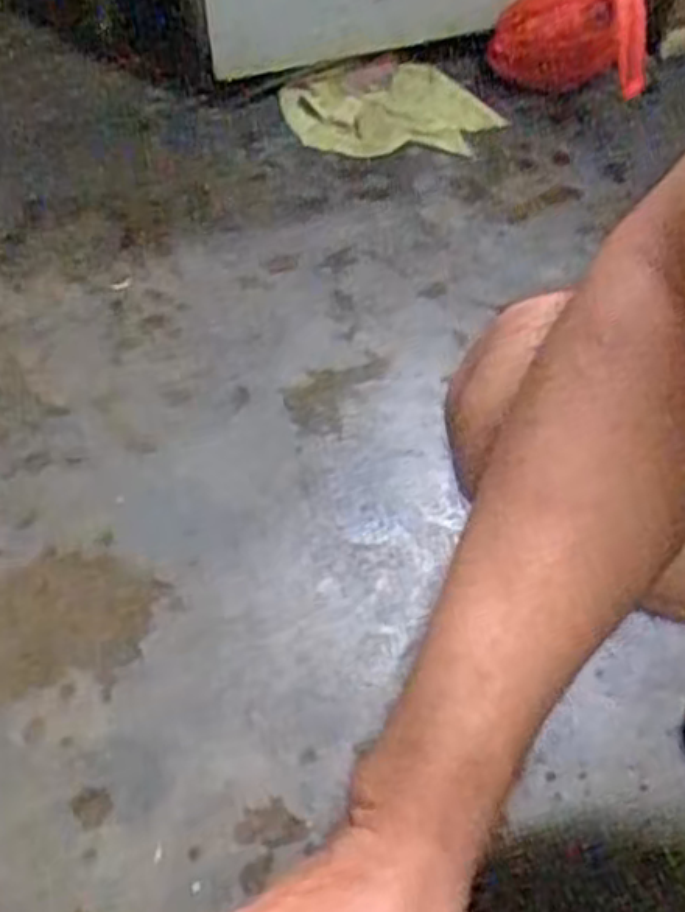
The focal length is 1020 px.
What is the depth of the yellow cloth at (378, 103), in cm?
120.7
